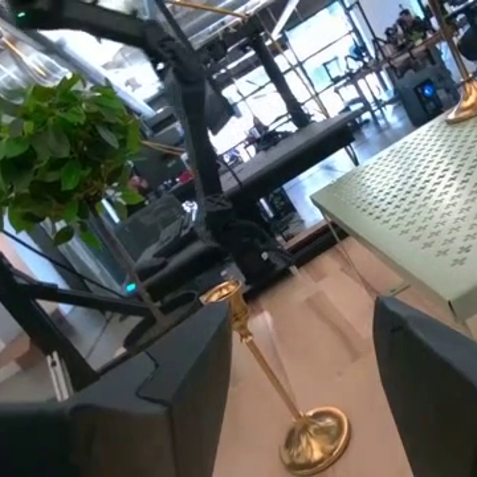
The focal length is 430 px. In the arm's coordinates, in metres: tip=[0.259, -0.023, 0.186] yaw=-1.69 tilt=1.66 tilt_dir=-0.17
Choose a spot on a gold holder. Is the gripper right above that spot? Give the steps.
Gold holder: at (313, 448)
Going straight down, the gripper lands at: (396, 459)
Error right in the picture ≈ -0.082 m
Error up in the picture ≈ 0.196 m
Picture right, in the arm's axes = (cos(yaw), sin(yaw)) = (cos(-1.69), sin(-1.69)) = (-0.119, -0.993)
Picture up, in the arm's axes = (-sin(yaw), cos(yaw)) = (0.993, -0.119)
Move = error right × picture right + error up × picture up = -0.082 × (-0.119, -0.993) + 0.196 × (0.993, -0.119) = (0.204, 0.058) m
New position = tip + move = (0.259, -0.023) + (0.204, 0.058) = (0.463, 0.035) m
Distance to move = √(0.204² + 0.058²) = 0.212 m
Lined up (within 0.02 m)? 0.212 ≥ 0.02, so no
